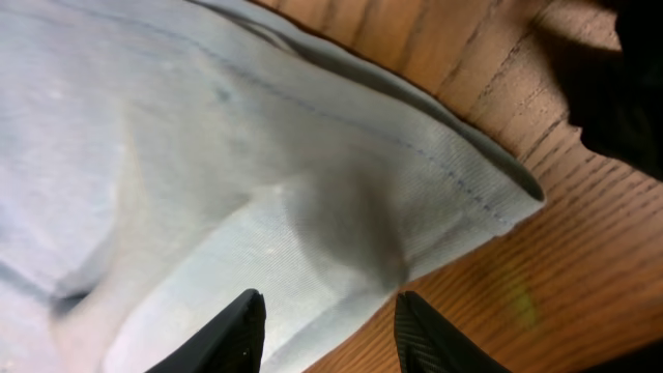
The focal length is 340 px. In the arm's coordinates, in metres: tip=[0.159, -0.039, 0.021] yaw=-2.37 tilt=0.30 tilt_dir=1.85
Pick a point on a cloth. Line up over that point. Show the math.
Cloth: pixel (229, 162)
Where the gripper would land: (340, 237)
Error right in the picture ≈ -0.036 m
Error up in the picture ≈ 0.025 m
Picture right, in the arm's axes = (cos(yaw), sin(yaw)) = (cos(-2.37), sin(-2.37)) = (-0.717, -0.697)
Picture up, in the arm's axes = (-sin(yaw), cos(yaw)) = (0.697, -0.717)
Move = error right × picture right + error up × picture up = -0.036 × (-0.717, -0.697) + 0.025 × (0.697, -0.717) = (0.043, 0.007) m
Goal = tip + move = (0.159, -0.039) + (0.043, 0.007) = (0.202, -0.032) m
Length of the move = √(0.043² + 0.007²) = 0.044 m
Lined up before moving (within 0.02 m)? 0.044 ≥ 0.02, so no
